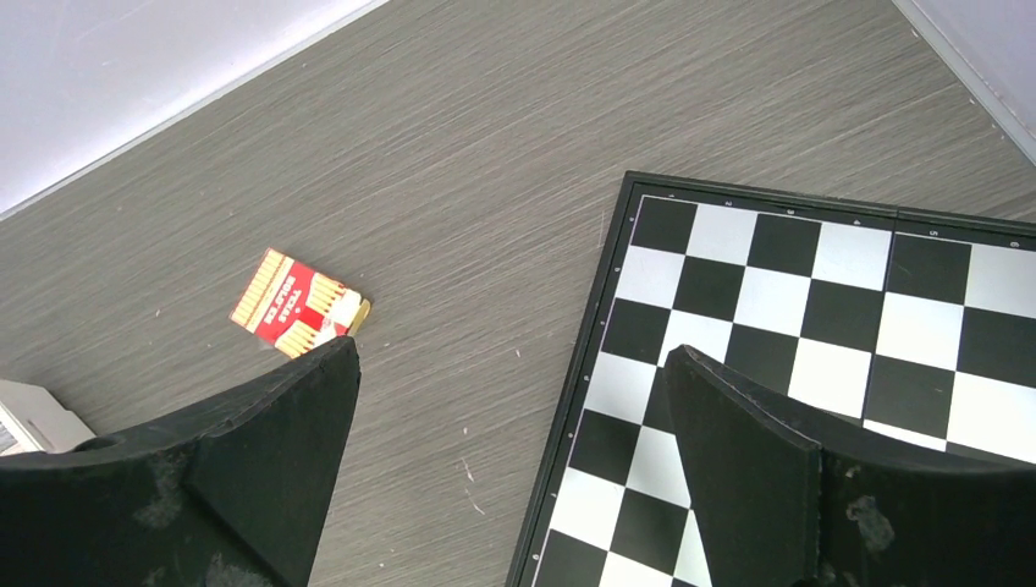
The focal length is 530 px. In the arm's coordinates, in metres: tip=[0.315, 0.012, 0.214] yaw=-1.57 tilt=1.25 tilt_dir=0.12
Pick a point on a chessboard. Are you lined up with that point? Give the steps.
Chessboard: pixel (861, 302)
Going straight down, the gripper lands at: (616, 424)
Offset right in the image ≈ 0.138 m
Offset up in the image ≈ 0.061 m
Image right, in the arm's axes = (cos(yaw), sin(yaw)) = (cos(-1.57), sin(-1.57)) = (0.001, -1.000)
Image up, in the arm's axes = (-sin(yaw), cos(yaw)) = (1.000, 0.001)
Move = offset right · image right + offset up · image up = 0.138 · (0.001, -1.000) + 0.061 · (1.000, 0.001) = (0.061, -0.138) m
Goal = tip + move = (0.315, 0.012) + (0.061, -0.138) = (0.376, -0.126) m
Distance to move = √(0.061² + (-0.138)²) = 0.151 m
Lined up (within 0.02 m)? 0.151 ≥ 0.02, so no
